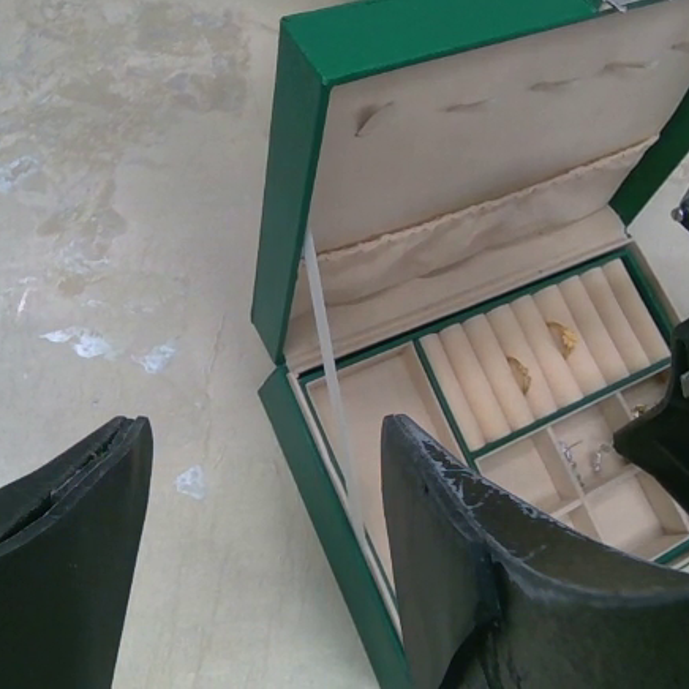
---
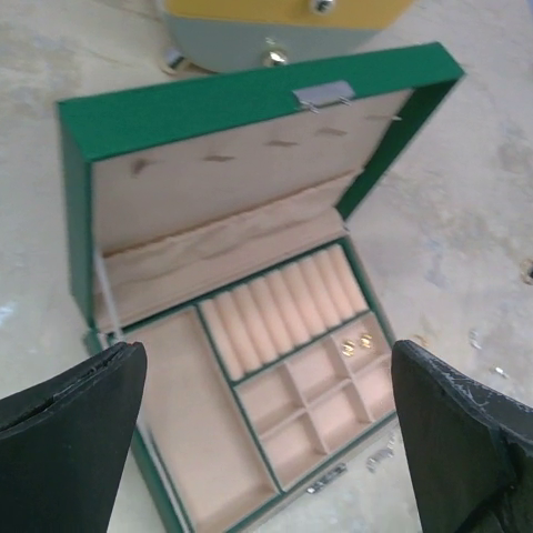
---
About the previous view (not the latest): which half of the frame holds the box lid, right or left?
right
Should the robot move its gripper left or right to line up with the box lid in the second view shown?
left
